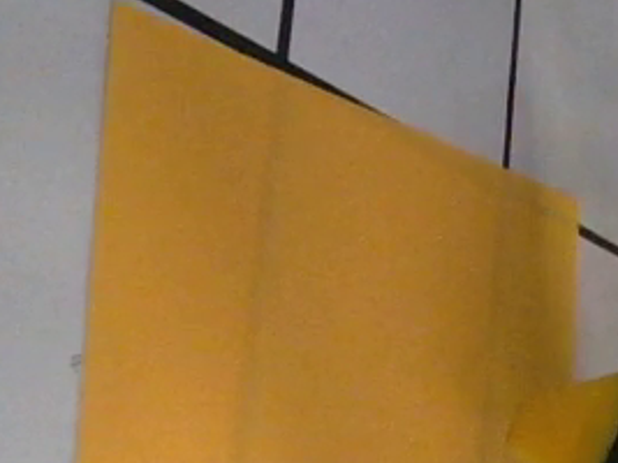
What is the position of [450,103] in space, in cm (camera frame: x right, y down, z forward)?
(3.8, -3.4, 25.3)

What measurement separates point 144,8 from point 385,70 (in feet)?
0.25

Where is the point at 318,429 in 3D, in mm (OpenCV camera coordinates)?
(2, 44, 203)

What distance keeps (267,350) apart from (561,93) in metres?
0.16

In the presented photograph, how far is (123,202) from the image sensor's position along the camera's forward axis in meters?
0.17

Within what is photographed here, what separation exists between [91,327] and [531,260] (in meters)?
0.17

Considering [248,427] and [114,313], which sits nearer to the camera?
[114,313]

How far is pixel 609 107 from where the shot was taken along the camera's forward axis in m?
0.34

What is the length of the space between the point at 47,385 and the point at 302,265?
0.07 m

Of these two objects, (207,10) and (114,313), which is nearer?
(114,313)

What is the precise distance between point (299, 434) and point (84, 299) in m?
0.06

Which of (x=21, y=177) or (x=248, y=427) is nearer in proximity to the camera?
(x=21, y=177)

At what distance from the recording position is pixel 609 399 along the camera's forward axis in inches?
8.45

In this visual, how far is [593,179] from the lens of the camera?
0.32 m

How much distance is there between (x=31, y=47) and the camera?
153 mm

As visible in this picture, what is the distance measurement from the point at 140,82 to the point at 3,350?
0.06 meters

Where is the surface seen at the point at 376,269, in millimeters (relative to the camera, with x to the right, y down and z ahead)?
(16, 10, 223)

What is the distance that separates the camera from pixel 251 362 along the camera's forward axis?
7.41 inches

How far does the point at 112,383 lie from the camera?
16.1 centimetres

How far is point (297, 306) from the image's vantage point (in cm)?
20.0

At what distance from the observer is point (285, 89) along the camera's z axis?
201mm
